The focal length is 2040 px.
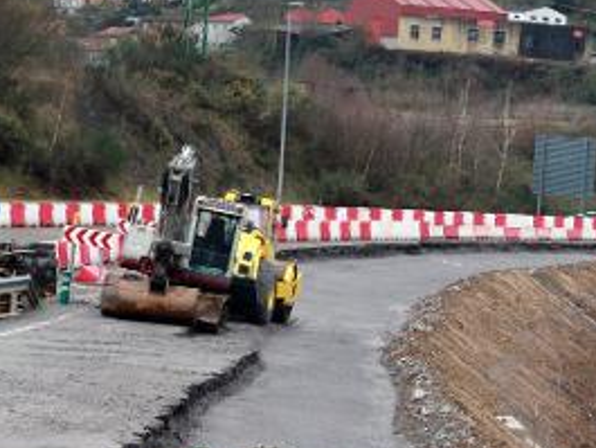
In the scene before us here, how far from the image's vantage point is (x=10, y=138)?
207 ft

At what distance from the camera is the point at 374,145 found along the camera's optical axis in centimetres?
7924

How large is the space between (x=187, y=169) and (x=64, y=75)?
43.5m

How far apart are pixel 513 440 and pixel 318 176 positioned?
54619 millimetres

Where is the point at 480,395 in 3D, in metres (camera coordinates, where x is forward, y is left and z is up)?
(27.07, -2.42, -2.28)

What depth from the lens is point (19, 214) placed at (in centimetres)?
5151

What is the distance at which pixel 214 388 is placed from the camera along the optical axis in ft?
71.9

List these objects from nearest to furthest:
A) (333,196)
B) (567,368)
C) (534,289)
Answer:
1. (567,368)
2. (534,289)
3. (333,196)

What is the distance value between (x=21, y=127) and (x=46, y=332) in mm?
38008

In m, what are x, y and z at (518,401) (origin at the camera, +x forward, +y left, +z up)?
(28.94, -3.14, -2.53)

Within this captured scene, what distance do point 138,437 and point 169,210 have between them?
42.3 ft

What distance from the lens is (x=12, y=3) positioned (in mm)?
68470

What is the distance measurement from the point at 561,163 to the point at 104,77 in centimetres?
1699

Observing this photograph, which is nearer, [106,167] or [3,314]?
[3,314]

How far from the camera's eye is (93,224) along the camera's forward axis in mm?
54812

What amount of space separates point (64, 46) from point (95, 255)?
129ft

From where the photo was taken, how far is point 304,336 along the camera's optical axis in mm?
29764

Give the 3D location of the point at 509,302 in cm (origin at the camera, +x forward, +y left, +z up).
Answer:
(4171, -434, -162)

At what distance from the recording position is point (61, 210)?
177 ft

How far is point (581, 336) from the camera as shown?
41412mm

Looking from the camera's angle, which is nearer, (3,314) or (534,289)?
(3,314)

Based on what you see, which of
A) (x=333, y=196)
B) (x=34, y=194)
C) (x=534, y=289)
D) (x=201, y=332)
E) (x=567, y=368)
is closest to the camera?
(x=201, y=332)

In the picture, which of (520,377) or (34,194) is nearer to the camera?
(520,377)
